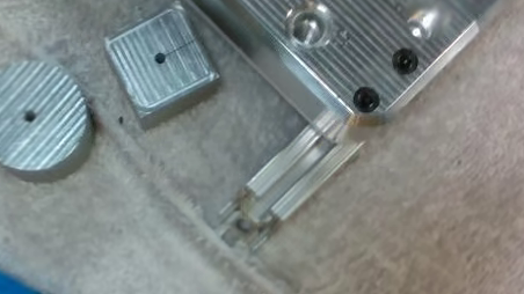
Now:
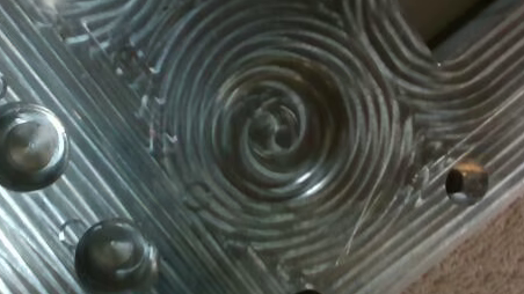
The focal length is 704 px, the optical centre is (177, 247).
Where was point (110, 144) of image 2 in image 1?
out of view
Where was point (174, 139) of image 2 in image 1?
out of view
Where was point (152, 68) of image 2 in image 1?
out of view
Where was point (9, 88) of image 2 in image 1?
out of view
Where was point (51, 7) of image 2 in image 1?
out of view
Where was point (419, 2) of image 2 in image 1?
out of view
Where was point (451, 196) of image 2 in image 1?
out of view
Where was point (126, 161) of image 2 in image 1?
out of view
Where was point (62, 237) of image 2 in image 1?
out of view
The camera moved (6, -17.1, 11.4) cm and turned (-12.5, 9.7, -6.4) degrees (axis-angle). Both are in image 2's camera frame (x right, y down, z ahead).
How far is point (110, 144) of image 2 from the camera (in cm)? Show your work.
Same point in image 1: out of view, so can't triangulate
Depth ≈ 14.9 cm
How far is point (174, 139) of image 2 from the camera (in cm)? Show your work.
Same point in image 1: out of view, so can't triangulate
Depth ≈ 15.2 cm
